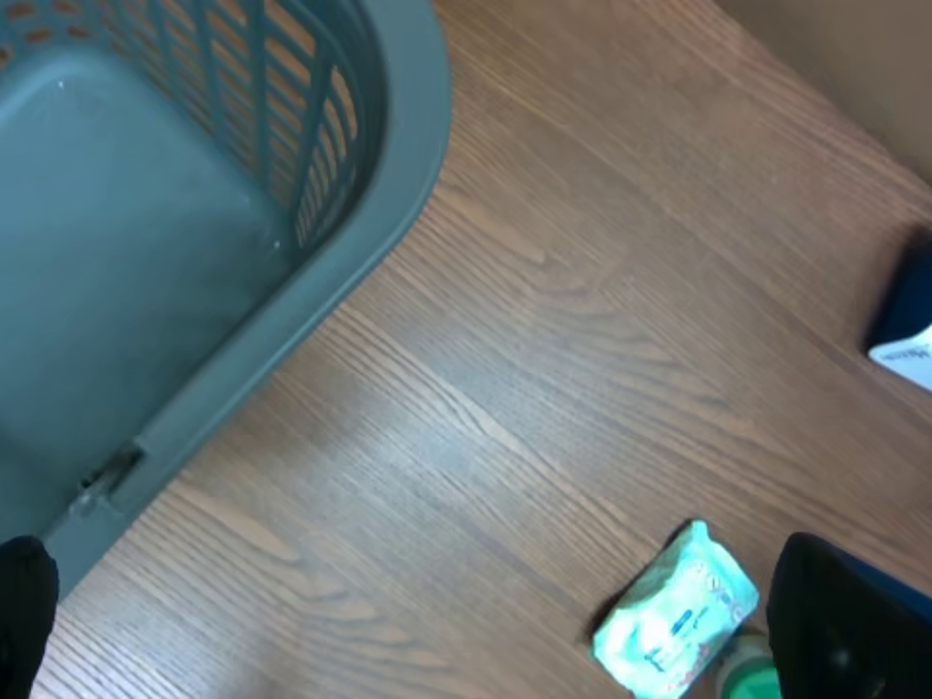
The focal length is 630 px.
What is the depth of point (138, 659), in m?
0.430
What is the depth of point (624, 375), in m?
0.480
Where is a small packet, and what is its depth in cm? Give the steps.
Pixel: (688, 602)
Endpoints: (638, 581), (718, 651)
Apparent size = sqrt((718 - 638)^2 + (651 - 581)^2) = 106 px
True size ≈ 7.3 cm
Depth = focal length * true size / apparent size = 630 * 7.3 / 106 = 43.4 cm
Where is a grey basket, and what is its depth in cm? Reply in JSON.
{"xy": [98, 185], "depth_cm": 43.6}
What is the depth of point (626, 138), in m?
0.491
